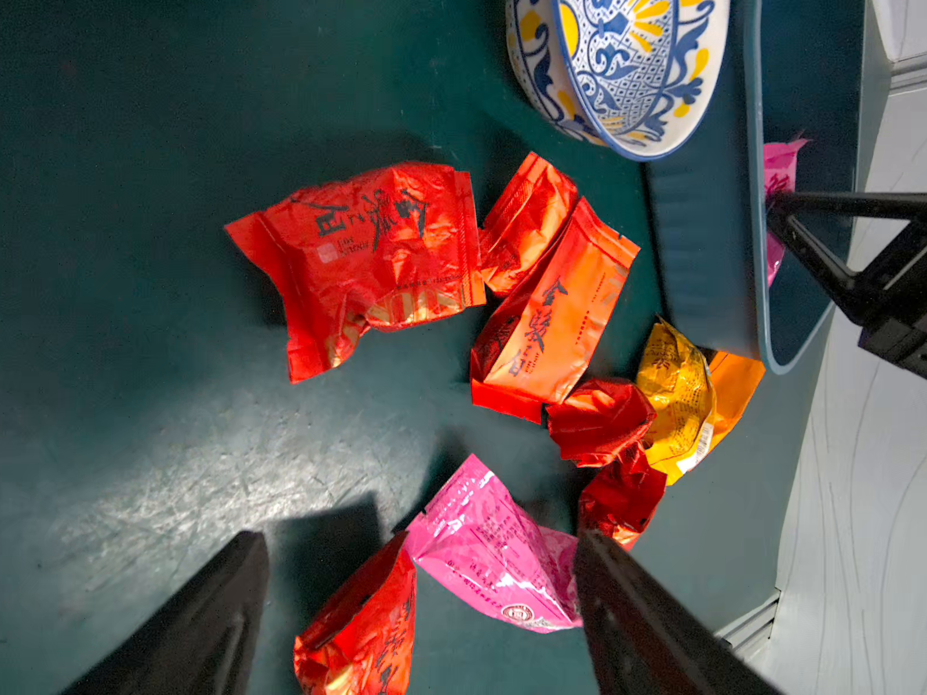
Of the red tea bag located at x=365, y=249 and the orange sachet located at x=539, y=339, the more distant from the viewpoint is the orange sachet.
